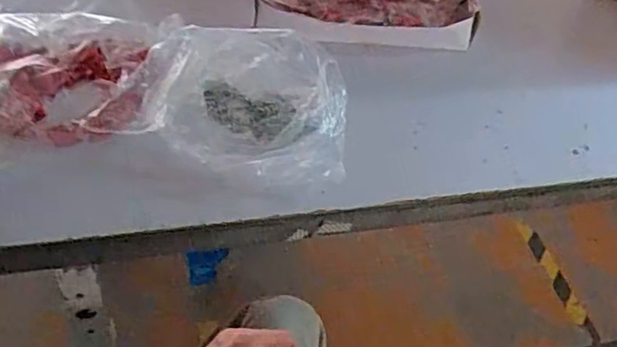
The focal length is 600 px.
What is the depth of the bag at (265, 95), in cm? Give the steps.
Edges: (165, 104), (346, 104)
Actual size ≈ 22.8 cm
Apparent size = 346 - 165 = 181 px
Distance = focal length × actual size / apparent size = 600 × 22.8 / 181 = 75.6 cm
